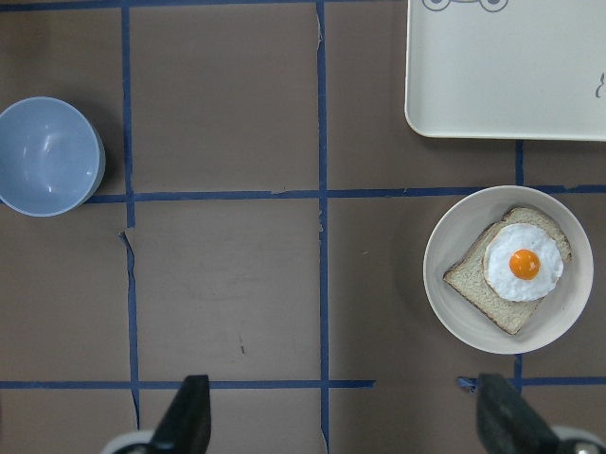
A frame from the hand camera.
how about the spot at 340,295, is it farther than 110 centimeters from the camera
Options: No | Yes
No
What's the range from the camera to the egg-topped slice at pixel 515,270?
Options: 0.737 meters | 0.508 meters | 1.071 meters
0.508 meters
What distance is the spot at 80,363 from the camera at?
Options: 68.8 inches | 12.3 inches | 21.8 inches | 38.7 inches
21.8 inches
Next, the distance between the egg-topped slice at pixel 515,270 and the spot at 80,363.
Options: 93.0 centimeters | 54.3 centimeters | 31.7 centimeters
54.3 centimeters
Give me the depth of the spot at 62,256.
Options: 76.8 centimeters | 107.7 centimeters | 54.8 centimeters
54.8 centimeters
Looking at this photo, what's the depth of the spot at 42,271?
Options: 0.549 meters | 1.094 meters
0.549 meters
